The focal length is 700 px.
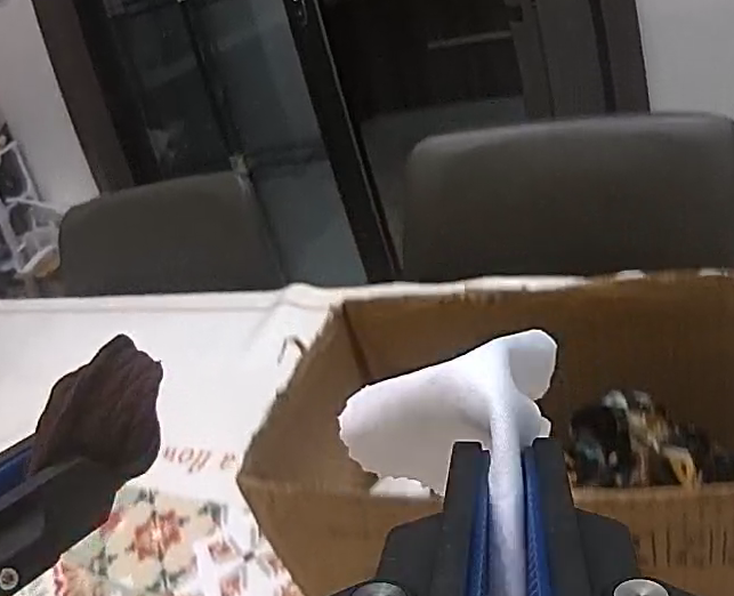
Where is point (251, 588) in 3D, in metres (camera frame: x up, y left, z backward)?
(-0.190, 0.082, -0.434)

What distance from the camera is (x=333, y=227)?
6.358 feet

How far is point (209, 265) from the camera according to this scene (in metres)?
0.859

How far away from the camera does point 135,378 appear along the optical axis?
0.158 metres

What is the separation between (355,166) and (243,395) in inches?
46.86

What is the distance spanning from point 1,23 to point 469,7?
220.9 centimetres

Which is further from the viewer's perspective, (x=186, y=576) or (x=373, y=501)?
(x=186, y=576)

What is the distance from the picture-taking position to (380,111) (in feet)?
11.997

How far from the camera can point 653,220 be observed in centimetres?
63.4

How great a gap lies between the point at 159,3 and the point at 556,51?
1050mm

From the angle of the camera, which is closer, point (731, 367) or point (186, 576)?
point (731, 367)

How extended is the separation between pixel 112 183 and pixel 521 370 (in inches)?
82.19

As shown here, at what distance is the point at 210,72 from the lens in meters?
1.770

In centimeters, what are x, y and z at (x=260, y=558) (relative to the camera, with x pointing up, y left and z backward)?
(-17.6, 7.7, -45.5)

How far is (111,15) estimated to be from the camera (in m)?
1.794

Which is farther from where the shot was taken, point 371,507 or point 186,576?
point 186,576

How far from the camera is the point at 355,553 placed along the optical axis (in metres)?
0.289
